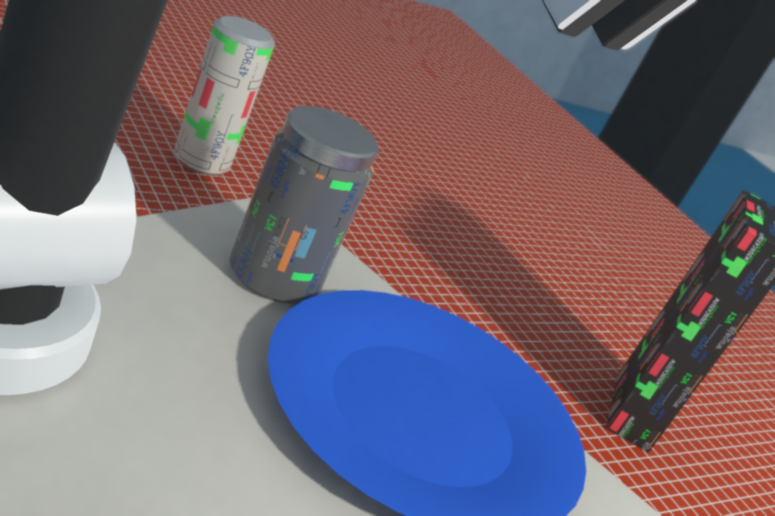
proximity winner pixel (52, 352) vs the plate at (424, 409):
pixel (52, 352)
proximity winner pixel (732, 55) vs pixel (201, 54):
pixel (201, 54)
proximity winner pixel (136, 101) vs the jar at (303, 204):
the jar at (303, 204)
